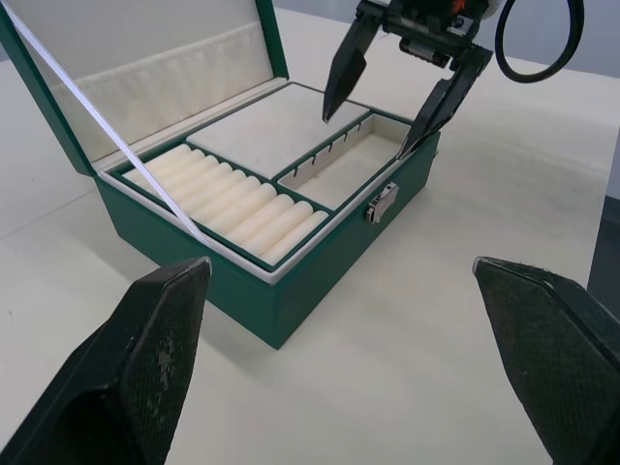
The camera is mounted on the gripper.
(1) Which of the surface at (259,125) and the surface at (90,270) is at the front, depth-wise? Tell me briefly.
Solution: The surface at (90,270), by the look of it.
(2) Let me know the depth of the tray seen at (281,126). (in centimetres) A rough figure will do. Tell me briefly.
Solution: Depth: 33cm.
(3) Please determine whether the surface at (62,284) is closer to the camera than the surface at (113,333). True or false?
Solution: false
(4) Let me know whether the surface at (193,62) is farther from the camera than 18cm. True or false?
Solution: true
